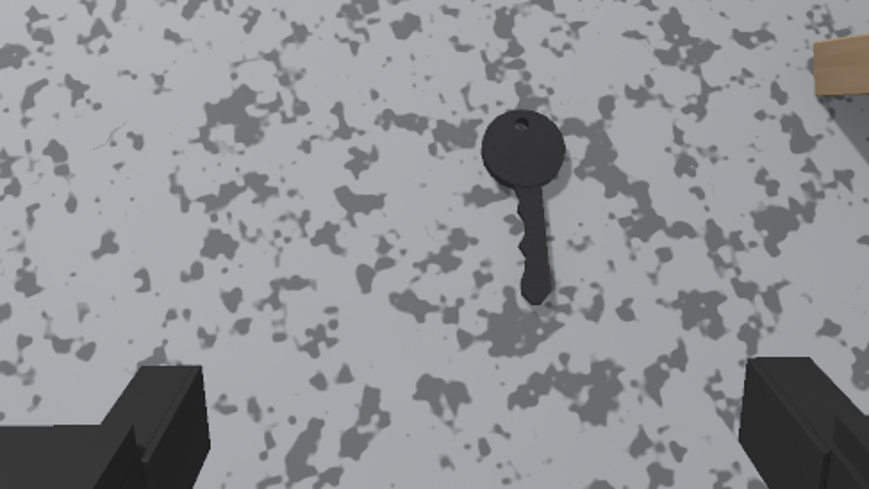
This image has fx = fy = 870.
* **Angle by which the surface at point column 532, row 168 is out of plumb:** 90°
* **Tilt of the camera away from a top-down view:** 19°
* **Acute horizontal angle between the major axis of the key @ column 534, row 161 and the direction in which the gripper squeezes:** 83°
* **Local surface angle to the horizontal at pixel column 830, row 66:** 90°
